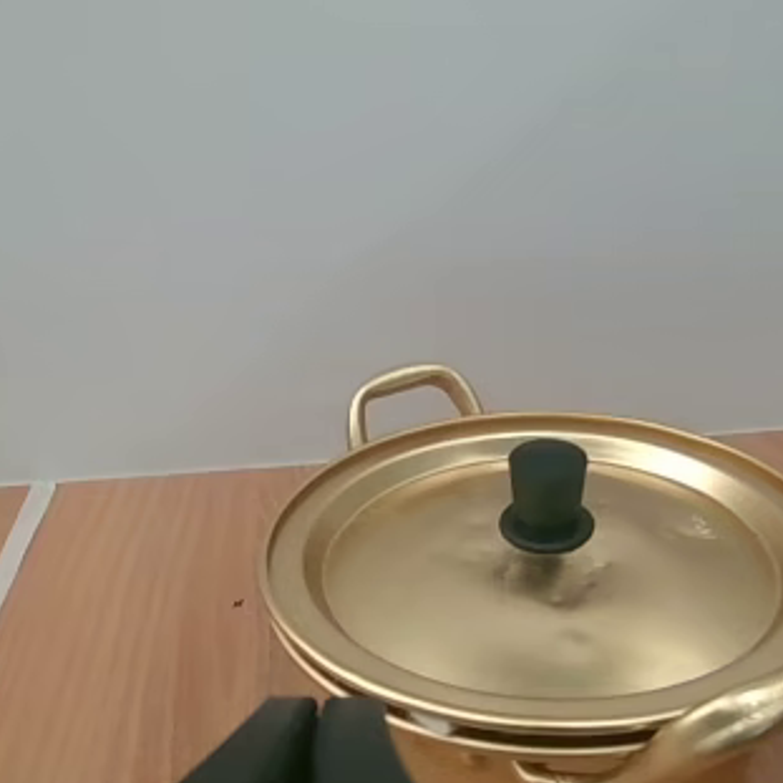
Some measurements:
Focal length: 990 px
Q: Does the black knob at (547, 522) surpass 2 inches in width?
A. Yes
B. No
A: B. No
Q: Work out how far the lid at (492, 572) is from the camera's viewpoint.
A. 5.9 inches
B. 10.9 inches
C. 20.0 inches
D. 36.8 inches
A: B. 10.9 inches
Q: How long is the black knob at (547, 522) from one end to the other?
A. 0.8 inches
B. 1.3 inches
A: B. 1.3 inches
